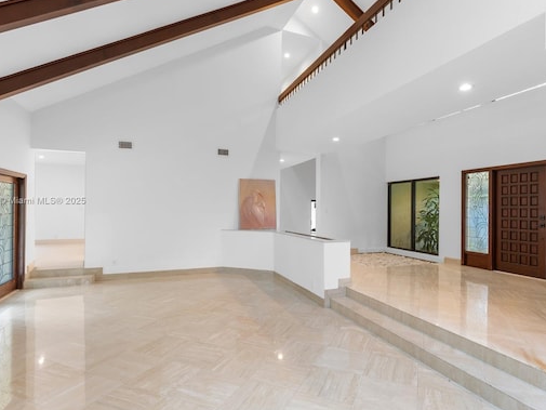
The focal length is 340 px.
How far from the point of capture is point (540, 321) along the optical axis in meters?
3.42

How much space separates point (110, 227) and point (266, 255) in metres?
3.15

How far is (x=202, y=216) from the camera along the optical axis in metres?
7.46

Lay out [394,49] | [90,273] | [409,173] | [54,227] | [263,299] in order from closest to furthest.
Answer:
[394,49] < [263,299] < [90,273] < [409,173] < [54,227]

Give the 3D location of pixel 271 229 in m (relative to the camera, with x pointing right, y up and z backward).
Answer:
(-0.01, -0.56, -7.74)

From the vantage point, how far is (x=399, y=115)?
15.3 ft

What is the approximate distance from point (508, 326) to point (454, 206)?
4370 millimetres

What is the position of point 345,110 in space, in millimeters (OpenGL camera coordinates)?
(1046, 1352, -4777)

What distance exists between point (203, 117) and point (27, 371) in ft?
18.2

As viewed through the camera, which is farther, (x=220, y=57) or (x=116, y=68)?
(x=220, y=57)

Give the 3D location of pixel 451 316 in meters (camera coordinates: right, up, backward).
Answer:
(2.00, -1.25, -3.68)

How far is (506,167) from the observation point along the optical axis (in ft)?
20.1

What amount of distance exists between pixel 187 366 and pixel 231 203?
15.5 feet

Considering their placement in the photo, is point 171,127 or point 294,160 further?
point 294,160

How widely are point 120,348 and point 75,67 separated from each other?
4.06 m

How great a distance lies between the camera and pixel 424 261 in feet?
25.3

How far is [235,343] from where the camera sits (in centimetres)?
369

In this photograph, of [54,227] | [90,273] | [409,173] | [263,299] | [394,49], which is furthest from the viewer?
[54,227]

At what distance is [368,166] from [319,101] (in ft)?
12.8

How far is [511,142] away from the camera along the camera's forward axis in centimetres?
599

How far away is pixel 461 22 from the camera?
113 inches

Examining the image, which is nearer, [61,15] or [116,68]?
[61,15]

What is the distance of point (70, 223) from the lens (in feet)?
38.1
